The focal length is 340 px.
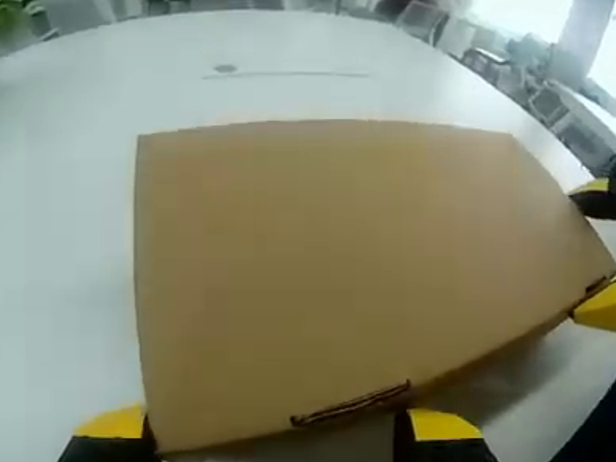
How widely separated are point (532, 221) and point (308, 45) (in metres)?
0.609

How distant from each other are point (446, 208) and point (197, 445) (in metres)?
0.150

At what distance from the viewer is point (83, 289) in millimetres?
192

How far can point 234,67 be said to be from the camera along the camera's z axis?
0.485 meters

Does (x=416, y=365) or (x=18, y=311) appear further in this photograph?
(x=18, y=311)

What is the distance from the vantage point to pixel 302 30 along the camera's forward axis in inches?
28.55

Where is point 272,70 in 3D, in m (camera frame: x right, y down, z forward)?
(-0.051, -0.257, 0.492)

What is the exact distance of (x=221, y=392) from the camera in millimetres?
88

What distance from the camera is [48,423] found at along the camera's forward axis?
127 millimetres

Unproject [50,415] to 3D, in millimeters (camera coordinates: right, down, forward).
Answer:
(-149, 105, 130)

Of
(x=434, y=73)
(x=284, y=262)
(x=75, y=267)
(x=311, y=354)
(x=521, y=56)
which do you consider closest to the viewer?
(x=311, y=354)

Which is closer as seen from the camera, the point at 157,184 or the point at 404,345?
the point at 404,345

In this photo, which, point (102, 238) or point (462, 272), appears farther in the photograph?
point (102, 238)

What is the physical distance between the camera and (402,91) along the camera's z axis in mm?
521

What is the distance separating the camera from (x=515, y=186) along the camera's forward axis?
0.634 feet

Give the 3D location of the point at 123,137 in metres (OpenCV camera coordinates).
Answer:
(-0.198, -0.108, 0.319)

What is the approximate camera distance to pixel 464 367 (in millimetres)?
111

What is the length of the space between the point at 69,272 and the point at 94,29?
91.1 cm

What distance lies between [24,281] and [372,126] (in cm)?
27.0

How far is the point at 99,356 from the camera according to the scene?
0.165m

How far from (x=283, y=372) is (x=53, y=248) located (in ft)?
0.740

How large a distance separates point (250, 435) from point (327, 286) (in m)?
0.058

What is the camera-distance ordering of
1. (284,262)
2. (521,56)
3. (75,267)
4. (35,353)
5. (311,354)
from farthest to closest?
(521,56), (75,267), (35,353), (284,262), (311,354)
